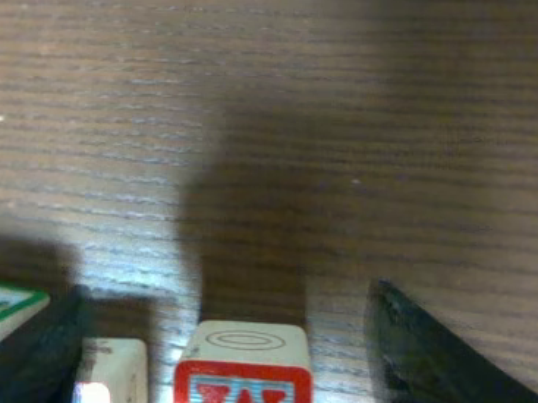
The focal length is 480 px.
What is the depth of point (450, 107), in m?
0.129
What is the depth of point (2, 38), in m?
0.146
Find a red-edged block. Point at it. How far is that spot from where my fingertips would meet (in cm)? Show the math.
Where the fingertips would meet: at (220, 325), depth ≈ 9.5 cm
Red-edged block: at (244, 367), depth ≈ 10.2 cm
Ahead = object depth − fingertip depth = 10.2 − 9.5 = 0.7 cm
Right of the fingertips ≈ 0.5 cm
Down from the fingertips ≈ 1.2 cm
Straight-line distance = √(ahead² + right² + down²) = √(0.7² + 0.5² + 1.2²) = 1.5 cm
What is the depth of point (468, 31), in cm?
12.9
